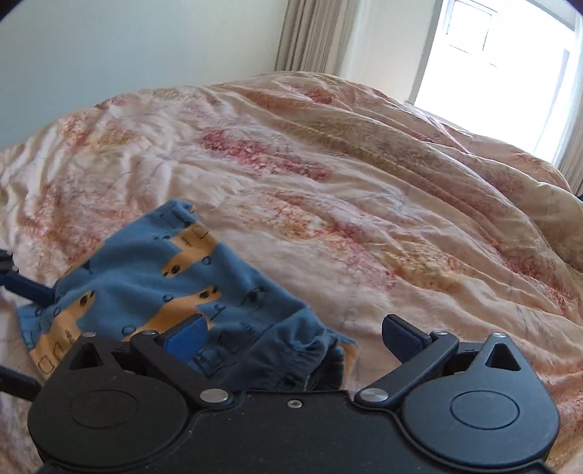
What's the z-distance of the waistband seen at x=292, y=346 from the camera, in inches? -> Around 5.7 in.
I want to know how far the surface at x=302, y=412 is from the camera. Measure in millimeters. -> Around 52 mm.
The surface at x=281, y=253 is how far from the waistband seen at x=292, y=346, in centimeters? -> Around 12.0 cm.
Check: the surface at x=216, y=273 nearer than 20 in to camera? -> Yes.
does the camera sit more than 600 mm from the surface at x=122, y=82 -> Yes.
